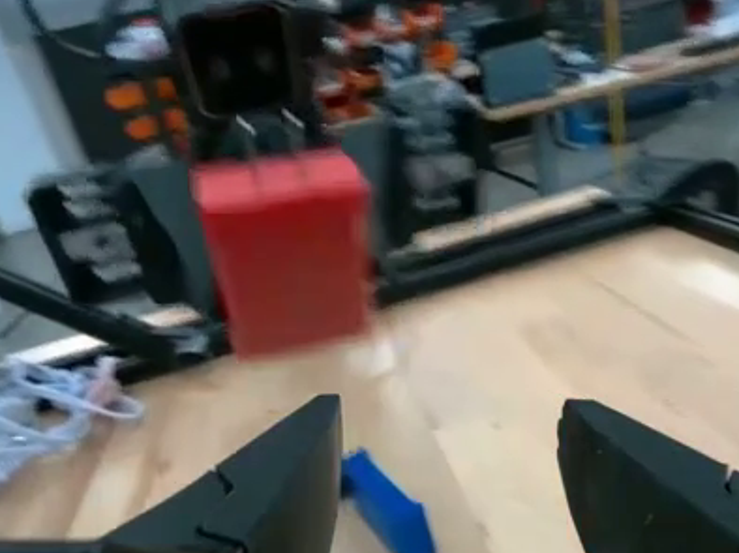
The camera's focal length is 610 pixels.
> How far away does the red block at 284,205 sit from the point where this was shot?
0.164 metres
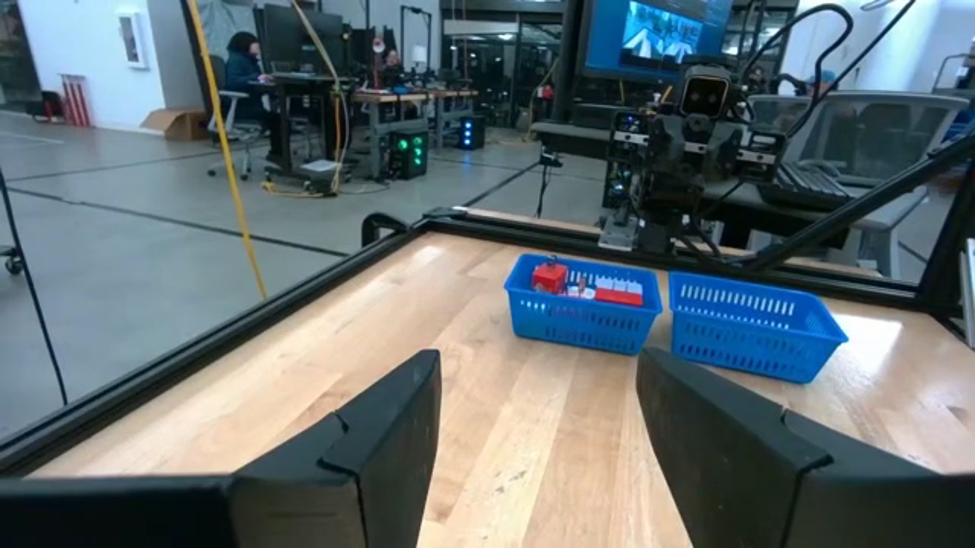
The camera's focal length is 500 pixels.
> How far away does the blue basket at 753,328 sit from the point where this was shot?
0.430 metres
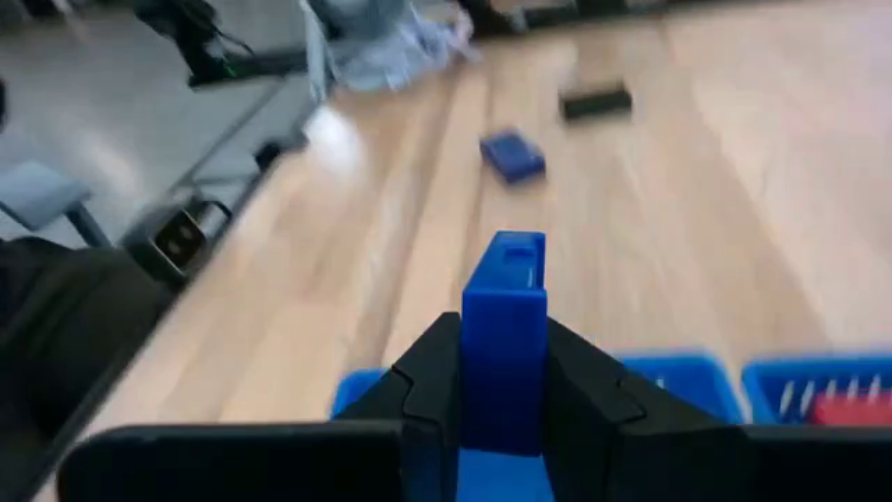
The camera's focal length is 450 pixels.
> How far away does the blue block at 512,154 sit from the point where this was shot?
0.377 metres
